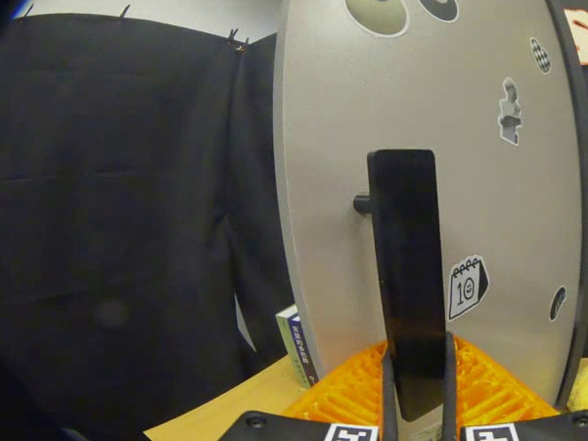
The z-distance from the camera to the point at <223, 140> is 122cm.
The z-distance from the camera to the point at <170, 98> is 109cm.
The z-distance from the camera to the point at <192, 115> is 115cm.
The z-distance from the camera to the point at <194, 356> is 103cm.
The z-distance from the camera to the point at <200, 220> is 113cm.
The z-distance from the camera to the point at <222, 169> is 121cm.
